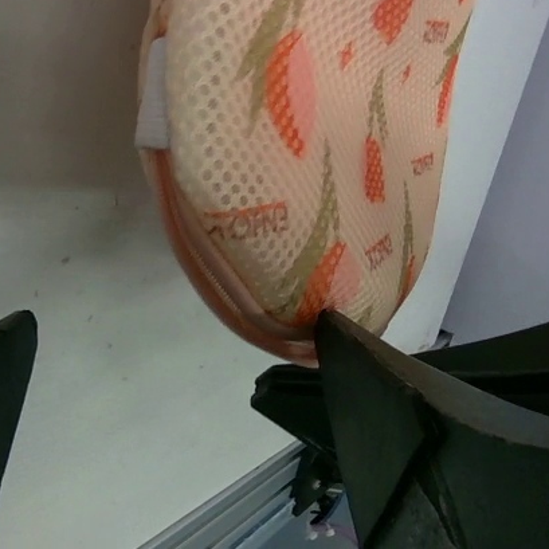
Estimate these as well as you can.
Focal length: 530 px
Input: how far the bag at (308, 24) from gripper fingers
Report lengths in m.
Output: 0.083 metres
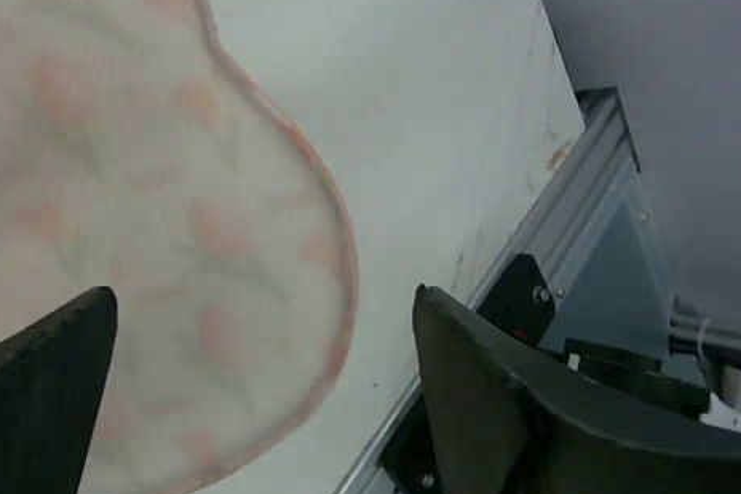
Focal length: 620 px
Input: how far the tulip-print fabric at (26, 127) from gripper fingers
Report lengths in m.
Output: 0.163 metres
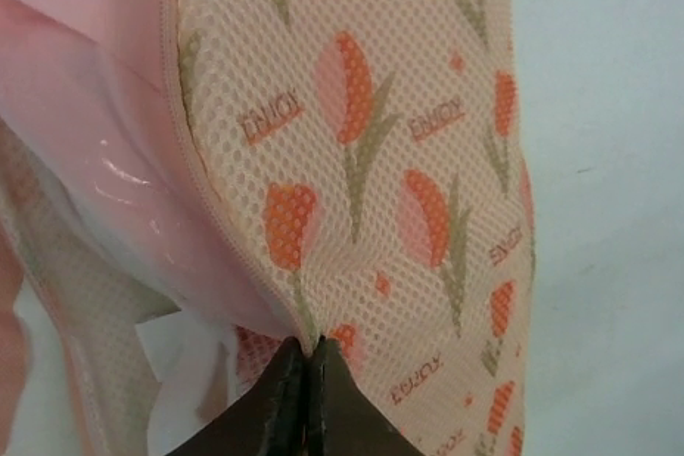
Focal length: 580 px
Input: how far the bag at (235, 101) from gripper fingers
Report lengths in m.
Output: 0.063 metres
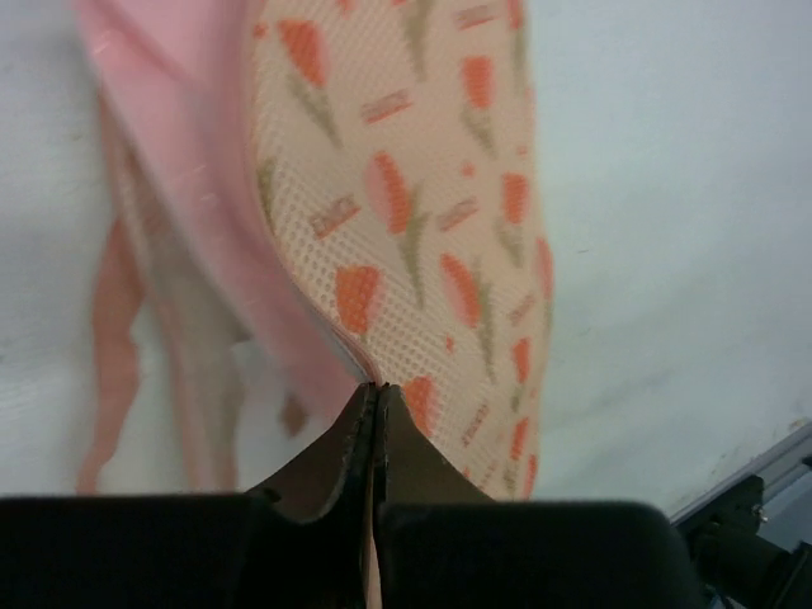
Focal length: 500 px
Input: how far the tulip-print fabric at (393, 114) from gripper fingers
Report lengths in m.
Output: 0.122 metres
